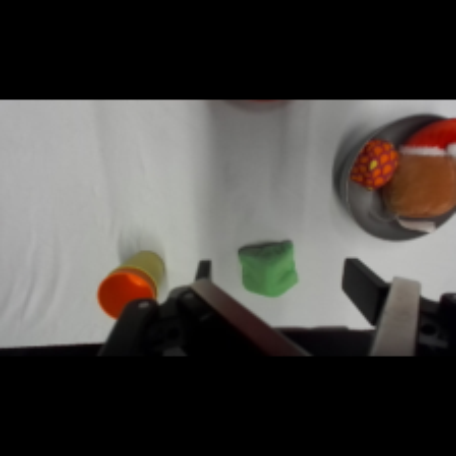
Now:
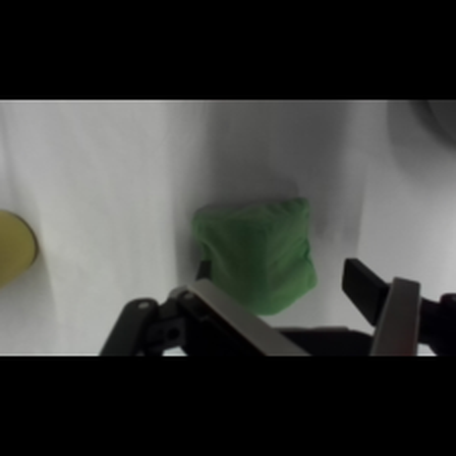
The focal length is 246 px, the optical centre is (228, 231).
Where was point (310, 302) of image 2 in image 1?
[295, 288]
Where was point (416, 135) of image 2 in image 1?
[342, 210]
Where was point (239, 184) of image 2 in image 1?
[259, 235]
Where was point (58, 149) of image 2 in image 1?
[176, 224]
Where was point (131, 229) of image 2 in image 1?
[208, 257]
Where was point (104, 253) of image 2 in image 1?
[195, 269]
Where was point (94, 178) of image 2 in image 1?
[192, 236]
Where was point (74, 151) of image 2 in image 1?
[183, 225]
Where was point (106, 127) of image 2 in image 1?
[198, 214]
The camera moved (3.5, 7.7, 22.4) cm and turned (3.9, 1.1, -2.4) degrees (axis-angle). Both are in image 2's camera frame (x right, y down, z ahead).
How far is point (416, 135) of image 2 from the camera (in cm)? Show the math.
Same point in image 1: (342, 210)
Lens distortion: small
Corrected for the turn = (342, 210) rotated by (-3.9, -1.1, 2.4) degrees = (336, 232)
Shift in y = 232 - 135 = 97 px
Pixels from centre = 232 - 231 = 1 px
Depth = (focal length · move down - pixels from centre · move ahead) / shift = (246 · 7.7 - 1 · 22.4) / 97 = (1894.2 - 22.4) / 97 = 1871.8 / 97 = 19.3 cm
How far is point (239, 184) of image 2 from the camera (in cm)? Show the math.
Same point in image 1: (259, 235)
Lens distortion: small
Corrected for the turn = (259, 235) rotated by (-3.9, -1.1, 2.4) degrees = (254, 253)
Shift in y = 253 - 184 = 69 px
Pixels from centre = 253 - 231 = 22 px
Depth = (focal length · move down - pixels from centre · move ahead) / shift = (246 · 7.7 - 22 · 22.4) / 69 = (1894.2 - 492.8) / 69 = 1401.4 / 69 = 20.3 cm
